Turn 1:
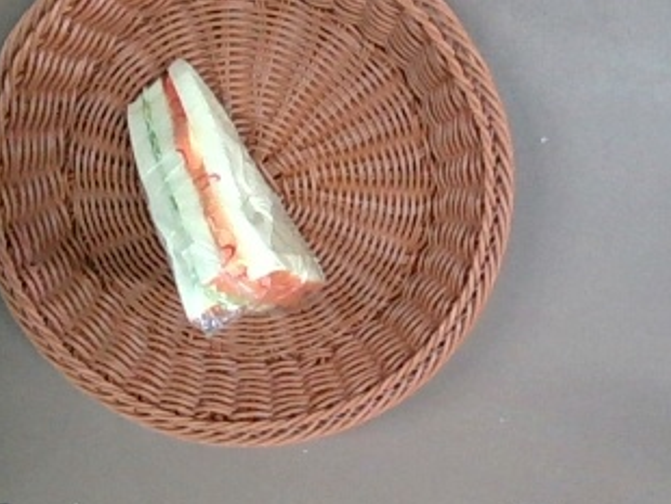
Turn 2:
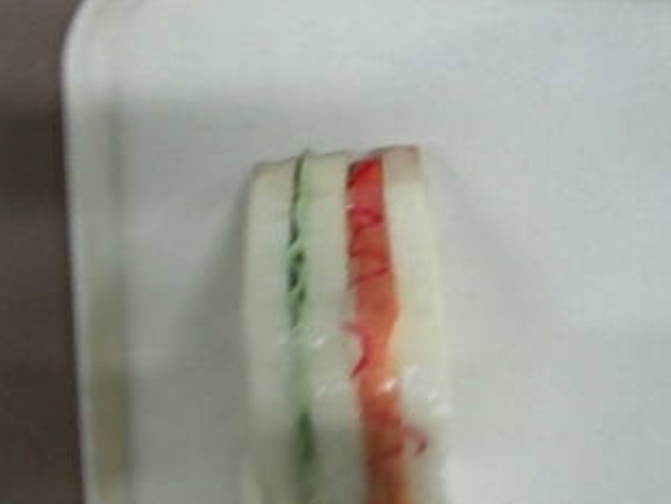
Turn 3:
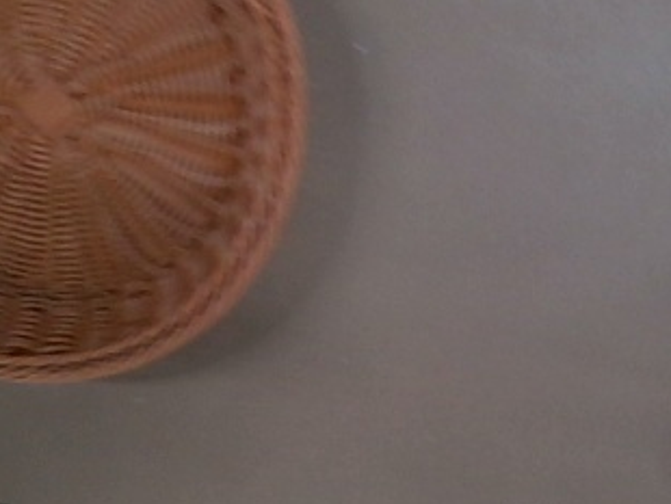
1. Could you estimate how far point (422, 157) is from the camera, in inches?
Its depth is about 18.6 inches.
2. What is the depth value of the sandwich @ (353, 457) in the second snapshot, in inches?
7.6 inches, roughly.
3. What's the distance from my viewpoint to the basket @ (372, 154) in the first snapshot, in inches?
It's roughly 19.3 inches from the lens.
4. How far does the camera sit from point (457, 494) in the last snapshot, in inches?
Somewhere near 20.0 inches.
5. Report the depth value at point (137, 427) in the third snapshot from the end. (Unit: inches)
Looks like 21.5 inches.
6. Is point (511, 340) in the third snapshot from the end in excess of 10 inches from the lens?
Yep.
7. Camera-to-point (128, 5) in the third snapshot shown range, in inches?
Depth: 17.9 inches.
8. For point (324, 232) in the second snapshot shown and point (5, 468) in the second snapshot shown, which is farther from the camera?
Point (5, 468) in the second snapshot shown is further.
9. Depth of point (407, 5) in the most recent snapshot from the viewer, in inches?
About 18.1 inches from the camera.
